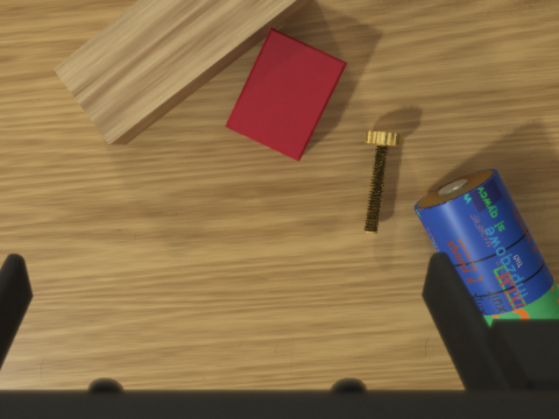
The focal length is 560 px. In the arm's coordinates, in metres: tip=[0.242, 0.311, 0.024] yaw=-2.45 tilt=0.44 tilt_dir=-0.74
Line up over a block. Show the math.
Block: pixel (285, 94)
Going straight down, the gripper lands at: (243, 215)
Offset right in the picture ≈ 0.017 m
Offset up in the picture ≈ 0.049 m
Picture right, in the arm's axes = (cos(yaw), sin(yaw)) = (cos(-2.45), sin(-2.45)) = (-0.770, -0.638)
Picture up, in the arm's axes = (-sin(yaw), cos(yaw)) = (0.638, -0.770)
Move = offset right × picture right + offset up × picture up = 0.017 × (-0.770, -0.638) + 0.049 × (0.638, -0.770) = (0.018, -0.049) m
Goal = tip + move = (0.242, 0.311) + (0.018, -0.049) = (0.260, 0.262) m
Distance to move = √(0.018² + (-0.049)²) = 0.052 m
Already lined up (within 0.02 m)? 0.052 ≥ 0.02, so no
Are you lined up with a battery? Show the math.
Battery: pixel (492, 248)
Going straight down, the gripper lands at: (243, 215)
Offset right in the picture ≈ 0.091 m
Offset up in the picture ≈ -0.008 m
Picture right, in the arm's axes = (cos(yaw), sin(yaw)) = (cos(-2.45), sin(-2.45)) = (-0.770, -0.638)
Picture up, in the arm's axes = (-sin(yaw), cos(yaw)) = (0.638, -0.770)
Move = offset right × picture right + offset up × picture up = 0.091 × (-0.770, -0.638) + (-0.008) × (0.638, -0.770) = (-0.075, -0.052) m
Goal = tip + move = (0.242, 0.311) + (-0.075, -0.052) = (0.167, 0.259) m
Distance to move = √((-0.075)² + (-0.052)²) = 0.091 m
Lined up (within 0.02 m)? 0.091 ≥ 0.02, so no
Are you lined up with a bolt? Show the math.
Bolt: pixel (377, 174)
Going straight down, the gripper lands at: (243, 215)
Offset right in the picture ≈ 0.054 m
Offset up in the picture ≈ 0.019 m
Picture right, in the arm's axes = (cos(yaw), sin(yaw)) = (cos(-2.45), sin(-2.45)) = (-0.770, -0.638)
Picture up, in the arm's axes = (-sin(yaw), cos(yaw)) = (0.638, -0.770)
Move = offset right × picture right + offset up × picture up = 0.054 × (-0.770, -0.638) + 0.019 × (0.638, -0.770) = (-0.029, -0.049) m
Goal = tip + move = (0.242, 0.311) + (-0.029, -0.049) = (0.213, 0.262) m
Distance to move = √((-0.029)² + (-0.049)²) = 0.057 m
Lined up (within 0.02 m)? 0.057 ≥ 0.02, so no
